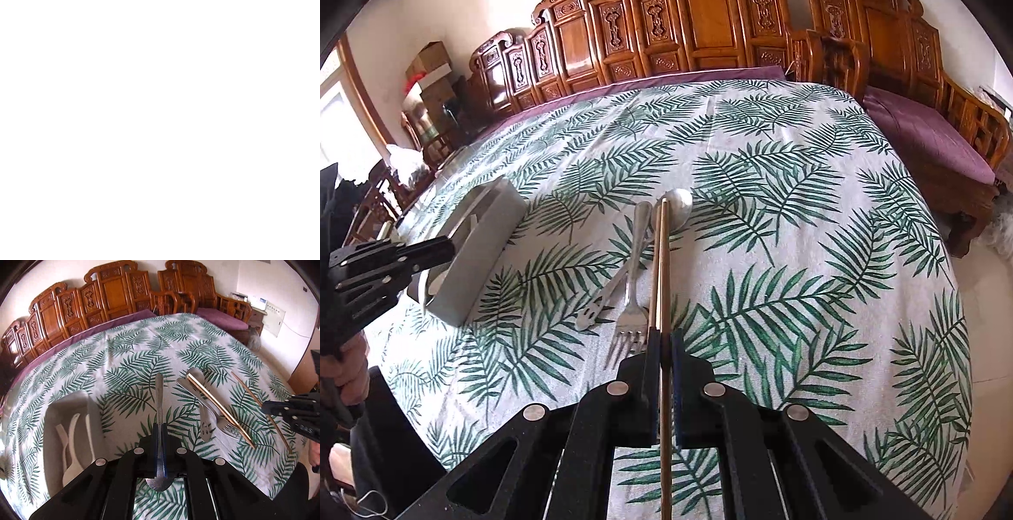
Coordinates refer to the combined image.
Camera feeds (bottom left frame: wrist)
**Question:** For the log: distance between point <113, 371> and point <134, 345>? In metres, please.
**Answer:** 0.133

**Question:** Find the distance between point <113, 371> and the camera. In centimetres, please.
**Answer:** 30.8

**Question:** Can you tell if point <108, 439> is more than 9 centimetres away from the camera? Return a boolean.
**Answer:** true

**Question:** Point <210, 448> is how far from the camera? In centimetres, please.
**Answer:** 18.4

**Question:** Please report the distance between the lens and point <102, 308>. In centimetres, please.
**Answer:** 84.5

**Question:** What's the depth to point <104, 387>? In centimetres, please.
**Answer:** 27.7

